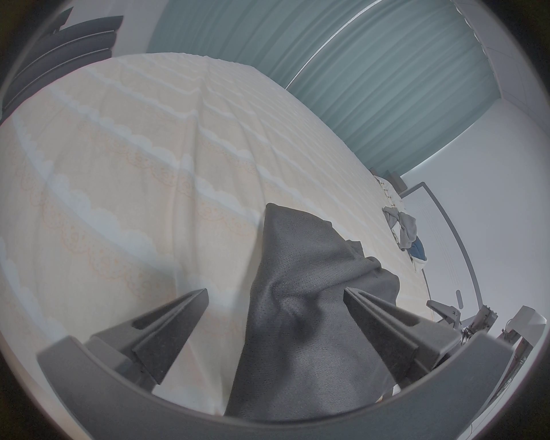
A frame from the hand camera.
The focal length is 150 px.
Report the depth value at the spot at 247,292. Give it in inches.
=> Around 3.9 in.
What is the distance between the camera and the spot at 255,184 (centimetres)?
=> Maybe 16.1 cm.
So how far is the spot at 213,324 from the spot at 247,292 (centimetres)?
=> About 3.2 cm.
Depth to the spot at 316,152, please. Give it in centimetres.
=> 37.4 cm, roughly.
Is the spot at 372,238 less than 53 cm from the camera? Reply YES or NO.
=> YES
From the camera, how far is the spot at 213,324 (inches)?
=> Roughly 2.9 in from the viewpoint.
